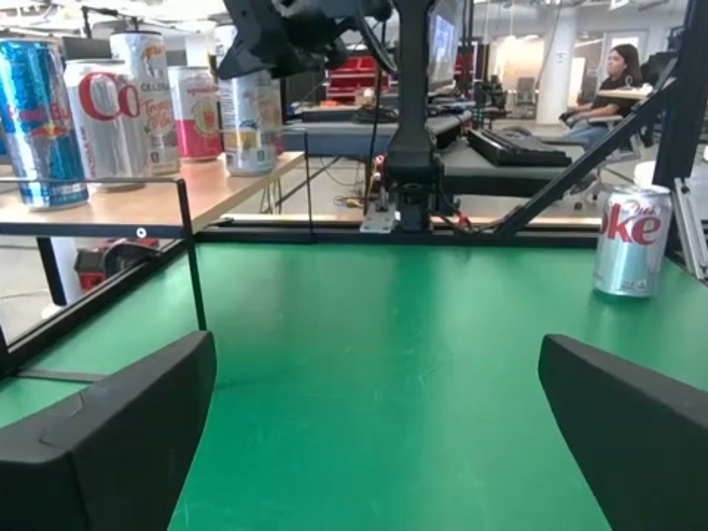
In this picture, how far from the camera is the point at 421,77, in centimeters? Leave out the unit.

66.3

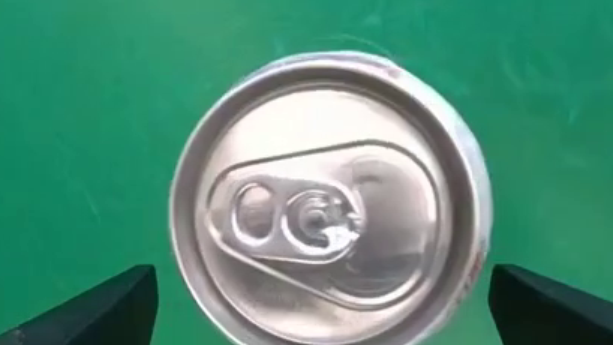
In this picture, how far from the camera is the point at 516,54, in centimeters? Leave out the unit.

19.6

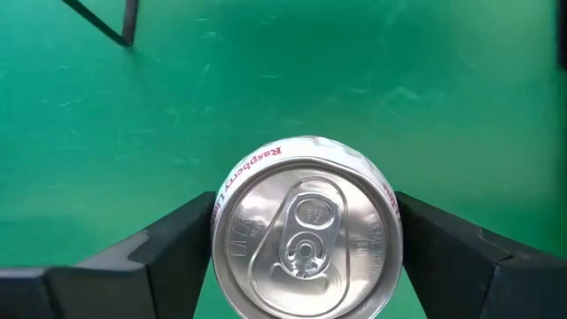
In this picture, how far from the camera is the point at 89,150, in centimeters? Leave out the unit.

27.5

